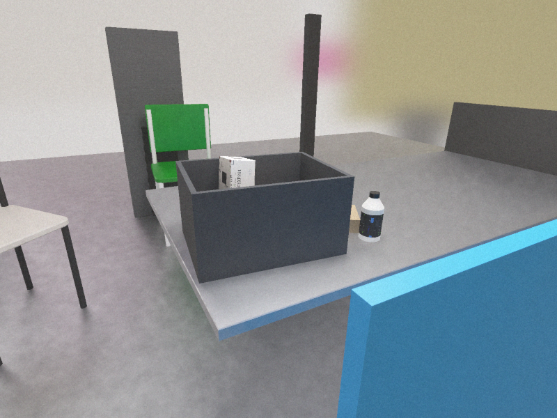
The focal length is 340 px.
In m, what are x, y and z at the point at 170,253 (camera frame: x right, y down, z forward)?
(-0.672, 0.281, 2.114)

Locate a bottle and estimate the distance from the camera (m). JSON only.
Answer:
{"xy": [371, 218], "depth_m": 0.968}

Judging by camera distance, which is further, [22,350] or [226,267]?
[22,350]

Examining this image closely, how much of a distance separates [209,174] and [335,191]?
0.384m

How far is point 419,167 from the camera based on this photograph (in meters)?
1.806

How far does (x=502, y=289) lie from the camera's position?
0.299 meters

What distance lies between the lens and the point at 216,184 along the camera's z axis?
1.019 metres

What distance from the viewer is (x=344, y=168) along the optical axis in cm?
176.8

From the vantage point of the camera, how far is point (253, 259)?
0.819 meters

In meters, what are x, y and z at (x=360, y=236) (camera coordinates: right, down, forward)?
(0.244, 0.082, 1.011)

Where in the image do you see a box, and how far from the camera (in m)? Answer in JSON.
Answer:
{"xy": [236, 172], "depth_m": 0.851}

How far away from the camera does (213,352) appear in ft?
4.516

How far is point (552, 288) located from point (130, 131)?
2521 mm

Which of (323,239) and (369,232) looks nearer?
(323,239)

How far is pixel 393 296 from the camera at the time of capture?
225mm

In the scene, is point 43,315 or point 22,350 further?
point 43,315

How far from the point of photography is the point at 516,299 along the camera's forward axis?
1.059ft

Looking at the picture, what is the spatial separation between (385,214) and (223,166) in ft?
1.985

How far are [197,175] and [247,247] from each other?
31.1cm
